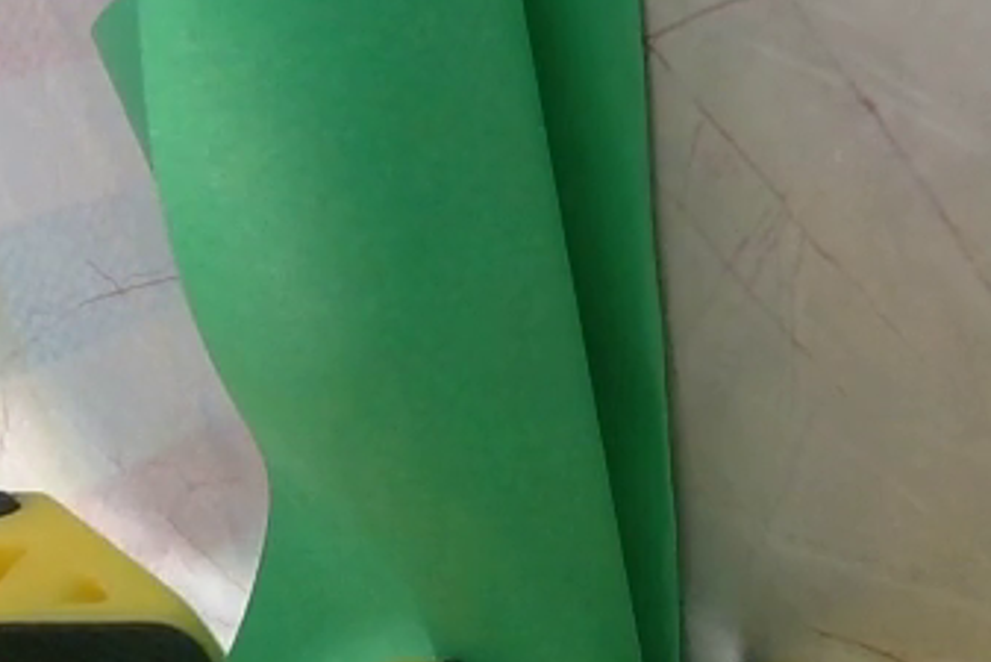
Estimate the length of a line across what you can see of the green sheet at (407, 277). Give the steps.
True size ≈ 3.1 cm
Edges: (186, 292), (655, 261)
Apparent size = √((655 − 186)² + (292 − 261)²) = 470 px
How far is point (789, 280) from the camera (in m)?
0.07
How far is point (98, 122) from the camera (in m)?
0.13
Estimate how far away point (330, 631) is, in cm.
9.5
